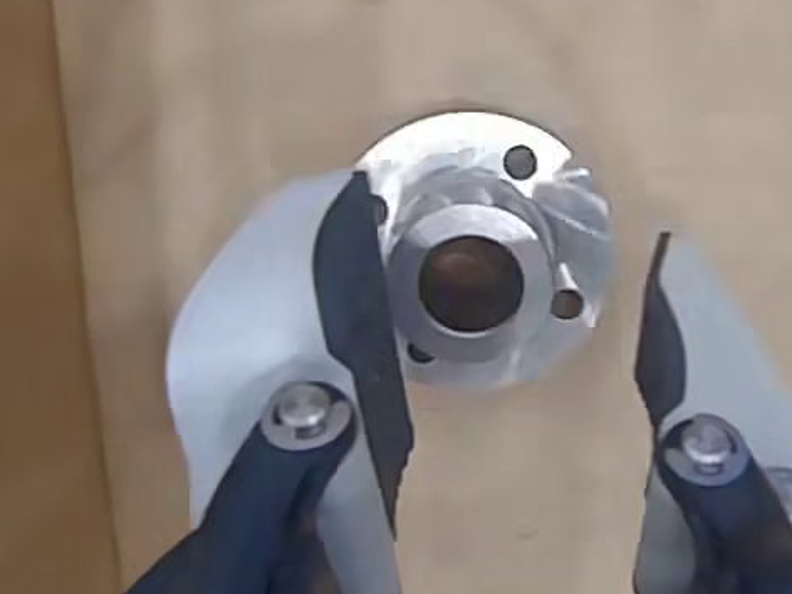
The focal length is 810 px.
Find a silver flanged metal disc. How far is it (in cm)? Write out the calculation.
Location: (571, 200)
Opposite edges: (463, 110), (528, 381)
Span in pixels = sqrt((528 - 463)**2 + (381 - 110)**2) = 279 px
Physical span ~ 5.5 cm
Distance from the camera = focal length * physical span / span in pixels = 810 * 5.5 / 279 = 16.0 cm
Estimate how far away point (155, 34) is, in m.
0.154
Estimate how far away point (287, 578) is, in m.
0.078
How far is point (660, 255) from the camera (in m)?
0.130
